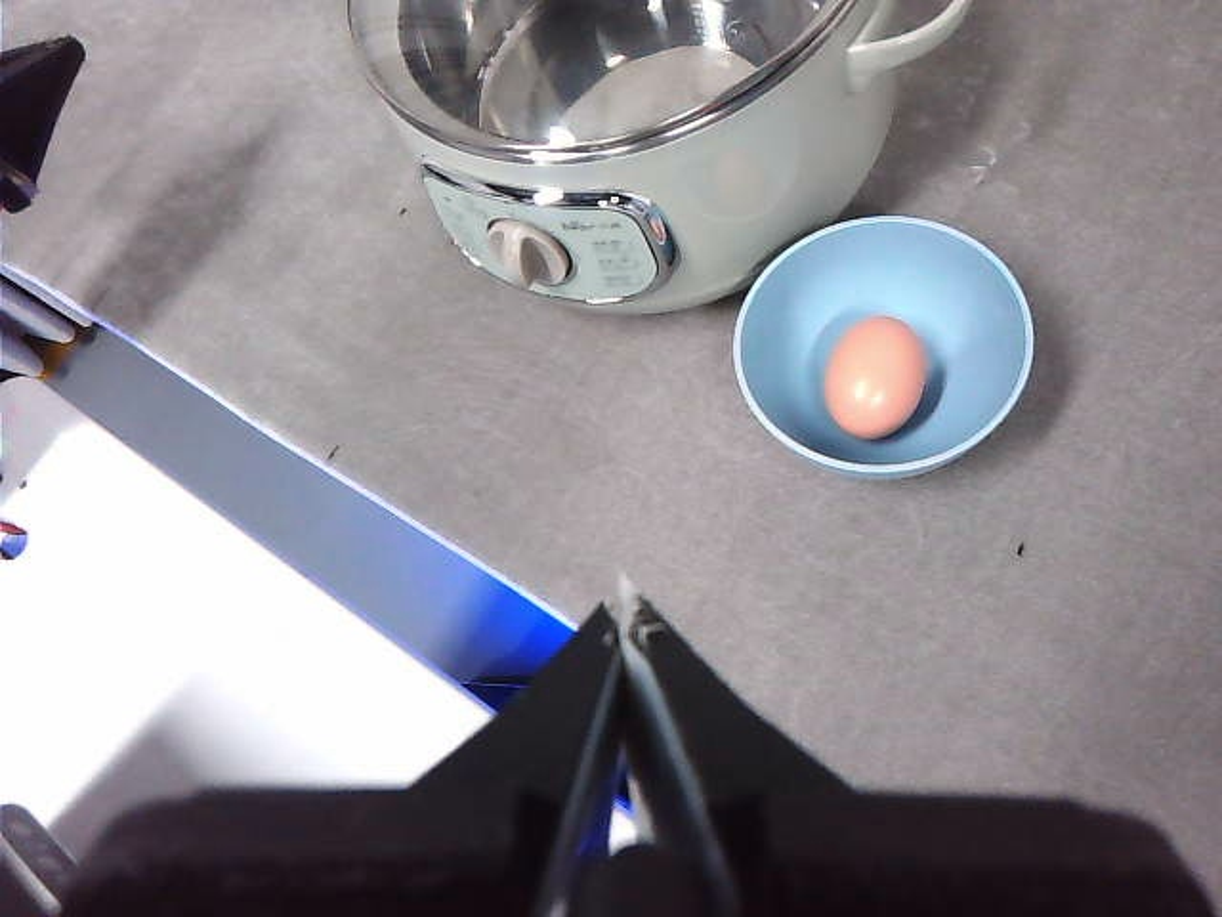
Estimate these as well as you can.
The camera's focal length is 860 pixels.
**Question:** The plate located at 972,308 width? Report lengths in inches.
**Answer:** 4.7 in

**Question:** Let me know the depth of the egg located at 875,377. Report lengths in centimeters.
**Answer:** 37.4 cm

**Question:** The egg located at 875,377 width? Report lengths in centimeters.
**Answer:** 4.3 cm

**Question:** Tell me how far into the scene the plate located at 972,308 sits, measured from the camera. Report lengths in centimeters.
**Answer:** 38.3 cm

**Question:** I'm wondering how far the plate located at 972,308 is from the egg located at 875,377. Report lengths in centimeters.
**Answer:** 5.6 cm

